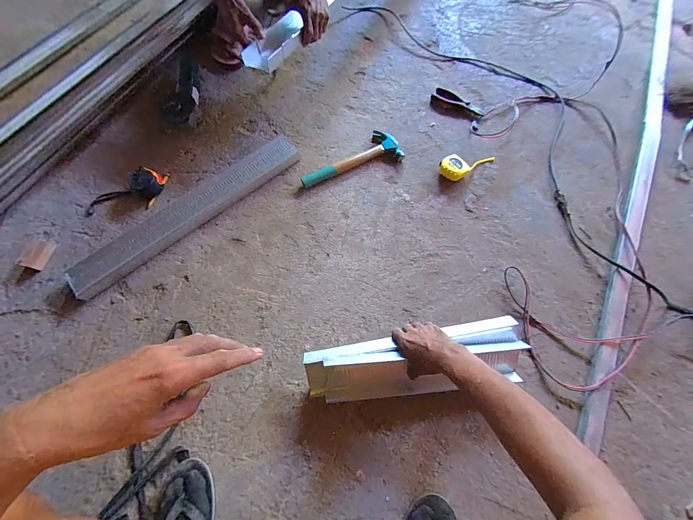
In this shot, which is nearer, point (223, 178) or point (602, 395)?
point (602, 395)

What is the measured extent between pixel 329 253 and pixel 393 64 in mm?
628

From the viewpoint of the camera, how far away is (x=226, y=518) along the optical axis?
1.763ft

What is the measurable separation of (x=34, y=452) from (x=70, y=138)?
0.92 m

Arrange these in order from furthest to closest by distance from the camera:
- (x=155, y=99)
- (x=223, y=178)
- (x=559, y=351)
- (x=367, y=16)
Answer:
(x=367, y=16), (x=155, y=99), (x=223, y=178), (x=559, y=351)

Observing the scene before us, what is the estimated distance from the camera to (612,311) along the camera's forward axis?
64.2 centimetres

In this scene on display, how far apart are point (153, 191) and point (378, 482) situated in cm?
81.4

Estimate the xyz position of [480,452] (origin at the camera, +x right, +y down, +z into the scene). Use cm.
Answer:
(25.7, 36.8, 57.6)

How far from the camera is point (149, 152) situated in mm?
798

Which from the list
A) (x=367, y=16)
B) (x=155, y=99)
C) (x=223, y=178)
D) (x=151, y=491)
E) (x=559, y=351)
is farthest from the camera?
(x=367, y=16)

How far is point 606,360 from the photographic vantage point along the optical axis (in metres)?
0.61

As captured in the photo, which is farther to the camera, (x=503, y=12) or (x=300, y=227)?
(x=503, y=12)

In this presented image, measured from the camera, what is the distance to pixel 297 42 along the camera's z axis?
726 millimetres

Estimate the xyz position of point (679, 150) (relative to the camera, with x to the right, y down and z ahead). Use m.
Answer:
(0.864, -0.285, 0.781)

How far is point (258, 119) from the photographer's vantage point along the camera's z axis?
2.794ft

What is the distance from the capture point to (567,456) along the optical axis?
0.29 meters

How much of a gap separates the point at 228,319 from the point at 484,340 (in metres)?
0.53

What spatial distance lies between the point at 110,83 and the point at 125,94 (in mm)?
59

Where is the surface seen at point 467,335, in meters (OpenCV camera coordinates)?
(0.241, 0.149, 0.597)

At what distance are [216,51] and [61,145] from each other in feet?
1.63

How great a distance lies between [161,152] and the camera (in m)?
0.81

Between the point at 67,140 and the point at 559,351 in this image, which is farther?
the point at 67,140

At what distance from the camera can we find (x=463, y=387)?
431mm
